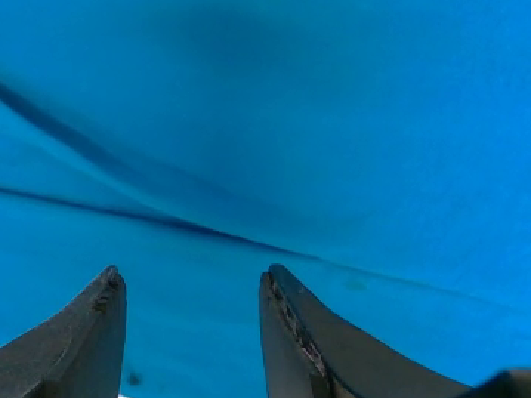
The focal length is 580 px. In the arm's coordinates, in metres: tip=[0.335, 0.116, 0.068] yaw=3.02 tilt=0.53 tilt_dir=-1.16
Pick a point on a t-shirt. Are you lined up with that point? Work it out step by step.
T-shirt: at (204, 51)
Where the gripper would land: (250, 170)
Gap right in the picture ≈ -0.017 m
Gap up in the picture ≈ 0.044 m
Picture right, in the arm's axes = (cos(yaw), sin(yaw)) = (cos(3.02), sin(3.02)) = (-0.993, 0.121)
Picture up, in the arm's axes = (-sin(yaw), cos(yaw)) = (-0.121, -0.993)
Move = gap right · picture right + gap up · picture up = -0.017 · (-0.993, 0.121) + 0.044 · (-0.121, -0.993) = (0.012, -0.046) m
Goal = tip + move = (0.335, 0.116) + (0.012, -0.046) = (0.347, 0.070) m
Distance to move = √(0.012² + (-0.046)²) = 0.048 m
Lined up (within 0.02 m)? 0.048 ≥ 0.02, so no
